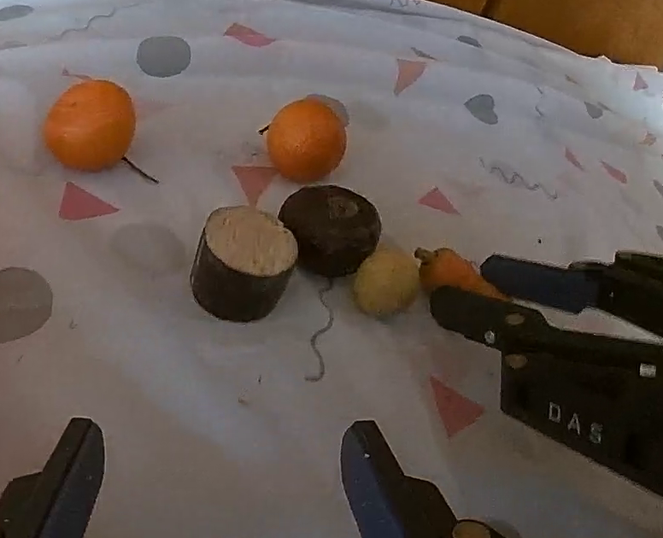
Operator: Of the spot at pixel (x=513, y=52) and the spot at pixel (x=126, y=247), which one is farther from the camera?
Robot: the spot at pixel (x=513, y=52)
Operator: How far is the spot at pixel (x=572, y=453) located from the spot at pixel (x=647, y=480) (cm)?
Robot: 8.2 cm
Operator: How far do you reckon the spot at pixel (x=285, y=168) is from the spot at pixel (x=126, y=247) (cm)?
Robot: 8.6 cm
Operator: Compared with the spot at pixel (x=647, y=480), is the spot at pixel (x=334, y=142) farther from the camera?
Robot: yes
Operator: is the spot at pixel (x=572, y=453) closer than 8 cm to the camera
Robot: no
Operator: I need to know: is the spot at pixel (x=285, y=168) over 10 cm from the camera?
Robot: yes
